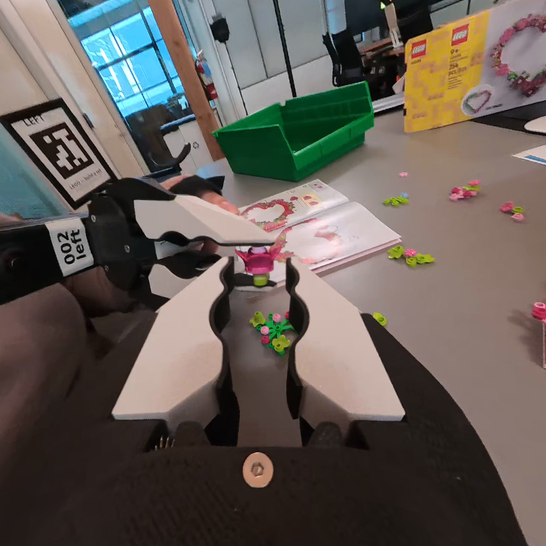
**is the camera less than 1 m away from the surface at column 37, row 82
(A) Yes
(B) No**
B

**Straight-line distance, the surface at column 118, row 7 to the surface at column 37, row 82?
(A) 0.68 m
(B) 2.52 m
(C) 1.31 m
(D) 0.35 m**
B

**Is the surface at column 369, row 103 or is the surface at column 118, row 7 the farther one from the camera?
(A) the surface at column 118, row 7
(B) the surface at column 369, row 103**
A

